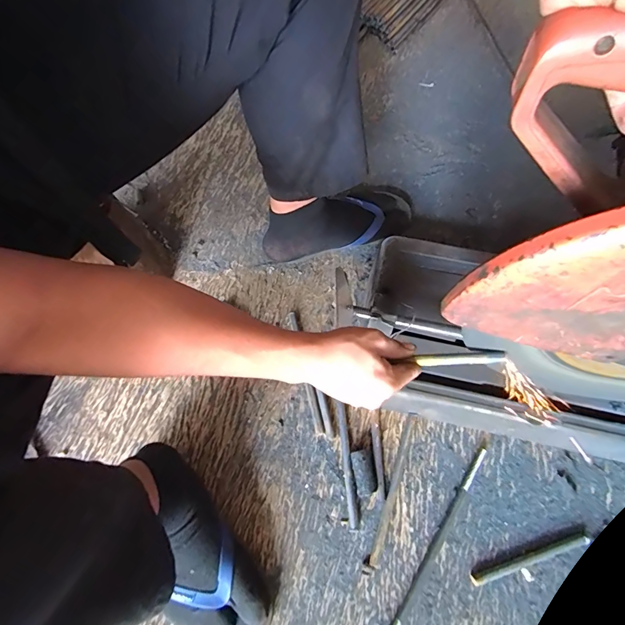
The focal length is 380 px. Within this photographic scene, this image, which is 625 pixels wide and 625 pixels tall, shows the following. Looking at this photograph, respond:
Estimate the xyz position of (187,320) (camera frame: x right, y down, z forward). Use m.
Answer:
(-0.097, 0.007, 0.300)

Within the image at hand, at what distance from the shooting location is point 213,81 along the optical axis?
14.40 inches

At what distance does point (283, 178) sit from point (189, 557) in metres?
0.468

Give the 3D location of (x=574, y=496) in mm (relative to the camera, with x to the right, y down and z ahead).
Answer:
(354, 249, 519)

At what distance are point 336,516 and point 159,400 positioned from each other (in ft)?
0.997

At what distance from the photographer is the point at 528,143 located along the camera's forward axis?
0.829 feet

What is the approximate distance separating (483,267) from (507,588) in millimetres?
444

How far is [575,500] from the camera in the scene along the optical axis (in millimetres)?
517

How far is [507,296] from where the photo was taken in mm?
274

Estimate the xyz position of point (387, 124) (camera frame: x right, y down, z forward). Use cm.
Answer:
(15.4, -38.9, 79.5)

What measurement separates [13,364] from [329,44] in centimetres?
38.5

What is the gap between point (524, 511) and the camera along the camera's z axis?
0.514m

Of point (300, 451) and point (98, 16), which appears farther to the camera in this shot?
point (300, 451)

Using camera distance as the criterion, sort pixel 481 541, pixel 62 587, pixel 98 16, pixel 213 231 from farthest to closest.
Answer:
pixel 213 231, pixel 481 541, pixel 98 16, pixel 62 587

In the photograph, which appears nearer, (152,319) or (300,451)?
(152,319)

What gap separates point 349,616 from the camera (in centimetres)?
46.6

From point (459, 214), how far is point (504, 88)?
0.359 m

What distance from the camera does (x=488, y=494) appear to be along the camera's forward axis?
1.718 ft

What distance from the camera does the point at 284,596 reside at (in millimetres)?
474

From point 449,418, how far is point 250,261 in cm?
40.9

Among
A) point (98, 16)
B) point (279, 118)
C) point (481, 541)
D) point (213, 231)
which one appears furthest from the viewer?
point (213, 231)

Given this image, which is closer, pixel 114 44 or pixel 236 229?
pixel 114 44

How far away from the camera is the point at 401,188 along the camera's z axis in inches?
29.07
